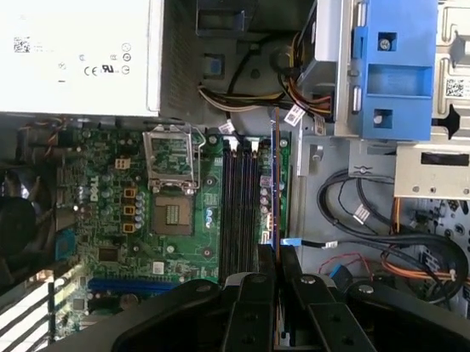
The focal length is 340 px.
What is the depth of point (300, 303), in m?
0.10
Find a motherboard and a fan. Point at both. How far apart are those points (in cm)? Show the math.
Motherboard: pixel (148, 236), depth: about 35.3 cm
Fan: pixel (16, 215), depth: about 25.5 cm
Gap in the image plane: about 8.2 cm
Depth gap = 35.3 - 25.5 = 9.8 cm
Total distance = sqrt(gap in the image plane^2 + depth gap^2) = sqrt(8.2^2 + 9.8^2) = 12.8 cm
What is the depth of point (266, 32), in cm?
34.5
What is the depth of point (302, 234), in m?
0.36
